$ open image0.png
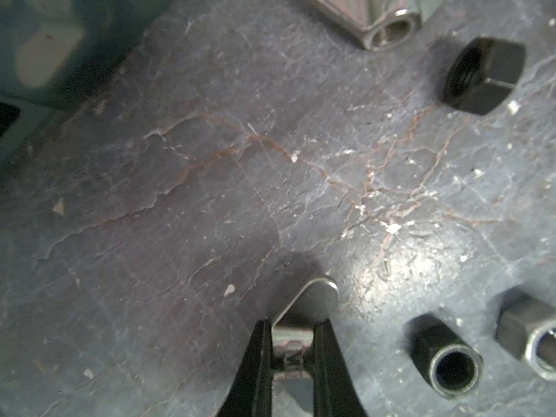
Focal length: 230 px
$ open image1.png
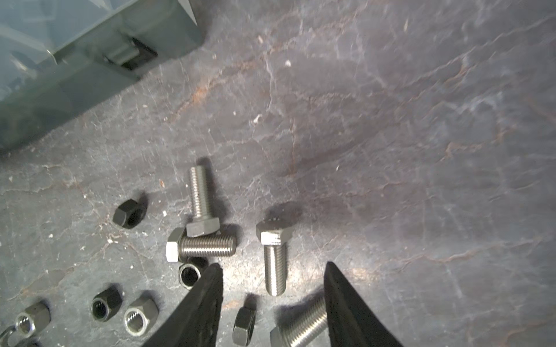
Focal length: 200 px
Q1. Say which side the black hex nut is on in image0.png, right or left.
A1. Right.

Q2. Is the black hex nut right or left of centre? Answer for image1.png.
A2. Left.

